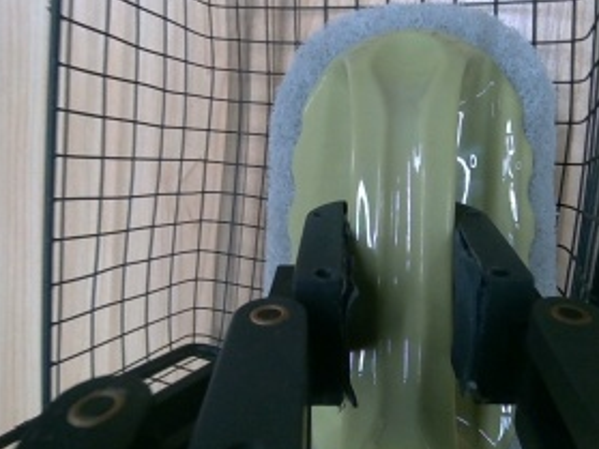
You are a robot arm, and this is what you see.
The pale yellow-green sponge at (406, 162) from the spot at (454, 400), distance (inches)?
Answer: About 1.8 in apart.
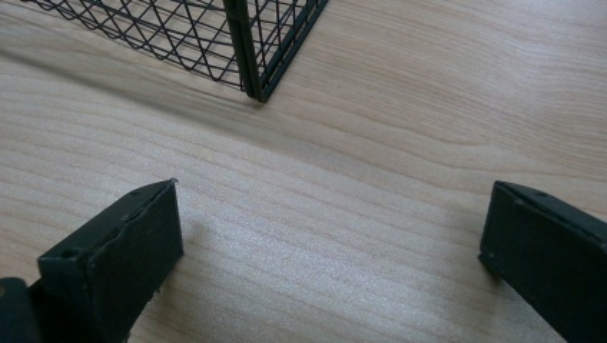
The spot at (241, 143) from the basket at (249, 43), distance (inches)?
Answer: About 1.4 in apart.
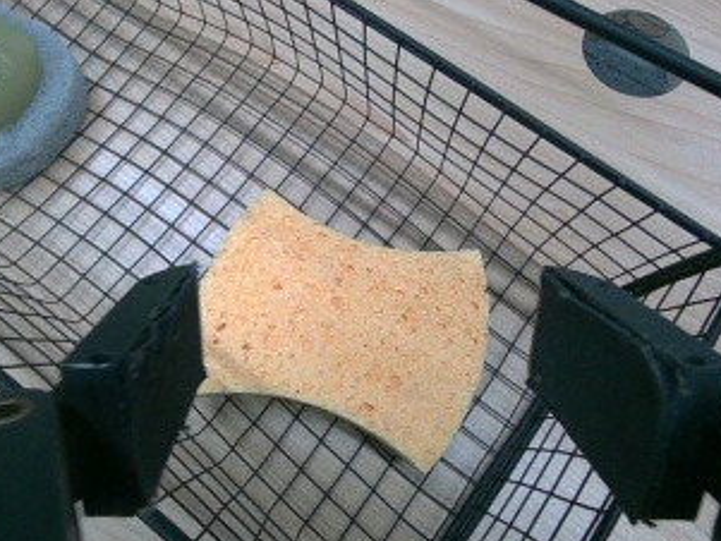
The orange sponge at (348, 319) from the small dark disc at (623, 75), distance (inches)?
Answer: About 7.1 in apart.
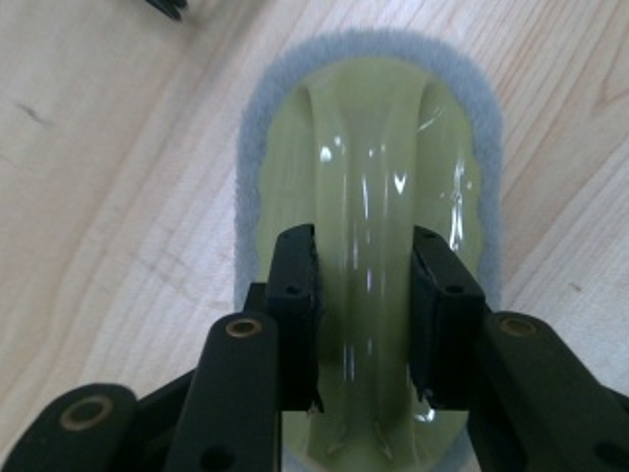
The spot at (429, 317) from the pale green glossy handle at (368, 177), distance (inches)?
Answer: About 1.2 in apart.
